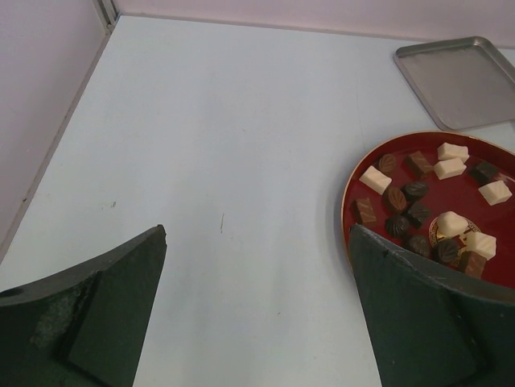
[request] Is it a move to the right to line the TCP up with the red plate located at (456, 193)?
[reply] Yes.
[request] What distance is the white block located at (372, 177) from the robot's fingertips, in inches?
[reply] 11.7
[request] For alignment with the chocolate located at (417, 163), would you move the gripper left or right?
[reply] right
[request] How far is the chocolate located at (417, 163) in front of your fingers, counting only the direction they point, in inches?
[reply] 8.6
[request] What is the projected distance from the fingertips to the red plate along the approach direction, in inches?
[reply] 7.2
